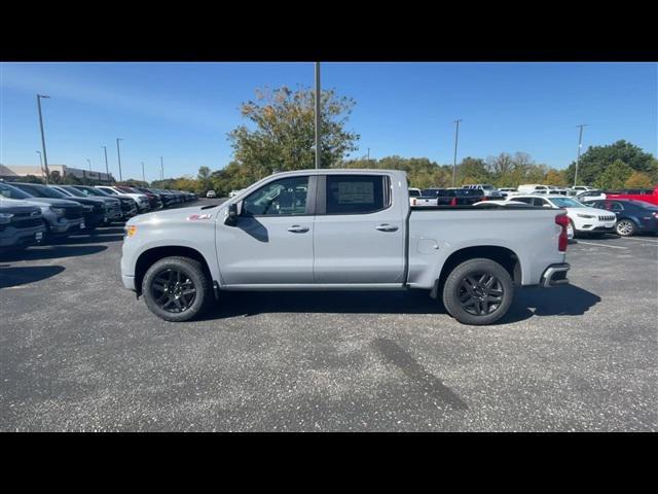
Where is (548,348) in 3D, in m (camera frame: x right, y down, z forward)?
(2.37, 1.10, 3.29)

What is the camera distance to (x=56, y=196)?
10.9 meters

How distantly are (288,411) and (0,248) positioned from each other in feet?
27.5

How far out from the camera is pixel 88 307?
454cm

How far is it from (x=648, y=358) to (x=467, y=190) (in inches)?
938

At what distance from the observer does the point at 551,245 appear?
148 inches

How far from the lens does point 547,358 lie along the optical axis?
3.08 metres

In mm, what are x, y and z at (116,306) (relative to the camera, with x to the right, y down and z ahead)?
(-3186, 887, 4570)

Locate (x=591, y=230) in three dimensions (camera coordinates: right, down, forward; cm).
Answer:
(919, -59, 1066)

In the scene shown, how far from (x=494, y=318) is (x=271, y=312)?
2.91 metres

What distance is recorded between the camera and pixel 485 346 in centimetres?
334

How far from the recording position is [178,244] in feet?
12.5

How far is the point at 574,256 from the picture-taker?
8.06m

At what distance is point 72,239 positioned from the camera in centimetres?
1052

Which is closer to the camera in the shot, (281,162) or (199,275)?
(199,275)

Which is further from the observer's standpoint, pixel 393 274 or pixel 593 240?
pixel 593 240

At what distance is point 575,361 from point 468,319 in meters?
1.09

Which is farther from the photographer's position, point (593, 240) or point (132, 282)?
point (593, 240)

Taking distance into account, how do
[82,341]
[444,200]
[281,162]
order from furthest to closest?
[281,162], [444,200], [82,341]

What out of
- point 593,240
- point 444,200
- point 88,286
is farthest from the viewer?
point 444,200

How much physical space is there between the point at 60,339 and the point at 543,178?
72.8 m

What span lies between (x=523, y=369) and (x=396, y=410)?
1.43m

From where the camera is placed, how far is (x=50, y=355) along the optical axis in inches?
126
